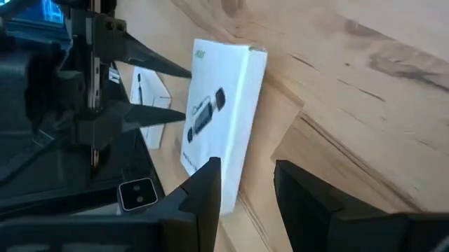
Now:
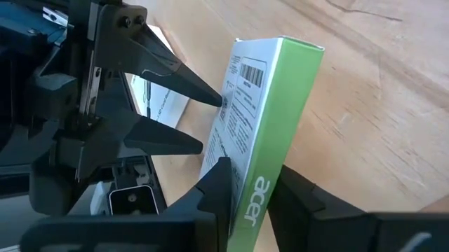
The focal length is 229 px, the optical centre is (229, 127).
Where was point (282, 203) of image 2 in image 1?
on the gripper
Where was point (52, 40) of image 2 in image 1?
moved
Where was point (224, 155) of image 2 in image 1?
moved
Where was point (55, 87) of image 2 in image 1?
moved
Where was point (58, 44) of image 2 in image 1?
moved
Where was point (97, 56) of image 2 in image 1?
moved
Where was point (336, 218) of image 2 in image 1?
on the gripper
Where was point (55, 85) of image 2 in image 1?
moved
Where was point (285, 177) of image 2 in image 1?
on the gripper
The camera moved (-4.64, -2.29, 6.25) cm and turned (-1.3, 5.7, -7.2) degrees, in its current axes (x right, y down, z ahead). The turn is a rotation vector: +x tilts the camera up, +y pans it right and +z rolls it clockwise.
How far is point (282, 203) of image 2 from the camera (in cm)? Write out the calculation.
Match in image 1: it moves with the camera, so can't triangulate
Depth by eye: about 7.8 cm
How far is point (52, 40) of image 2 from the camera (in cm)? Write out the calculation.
Match in image 1: it moved, so can't triangulate
Depth by eye: about 10.2 cm
